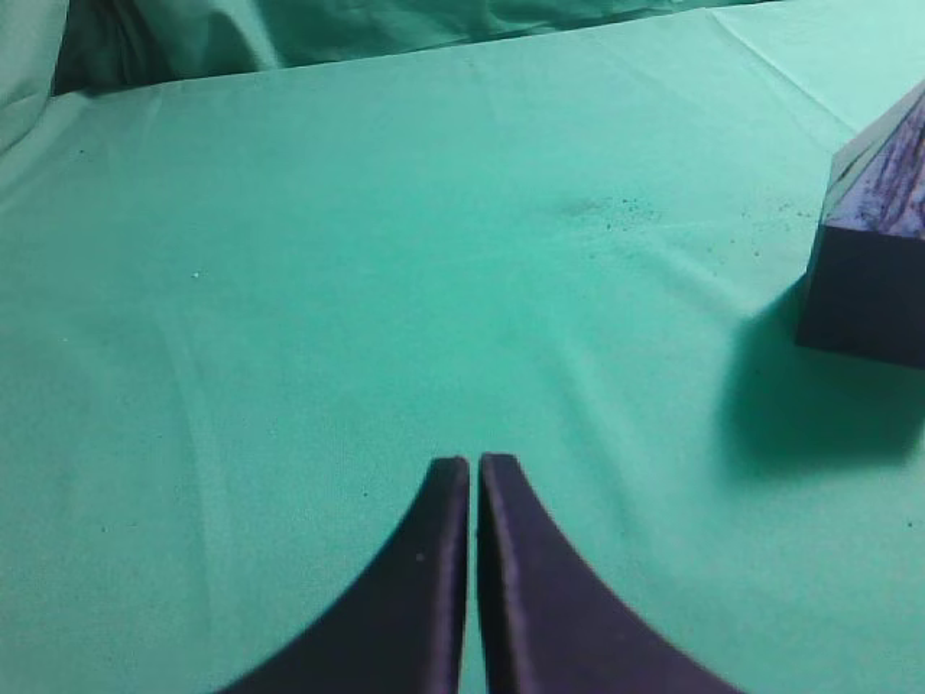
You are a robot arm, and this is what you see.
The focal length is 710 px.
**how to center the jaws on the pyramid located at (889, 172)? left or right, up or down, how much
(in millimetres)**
right 172; up 25

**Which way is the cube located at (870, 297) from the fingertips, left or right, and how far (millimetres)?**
right 165

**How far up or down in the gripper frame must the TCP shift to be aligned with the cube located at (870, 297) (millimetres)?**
down 23

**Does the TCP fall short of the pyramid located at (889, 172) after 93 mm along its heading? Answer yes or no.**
yes

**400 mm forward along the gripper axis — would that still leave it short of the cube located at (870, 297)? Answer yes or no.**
no

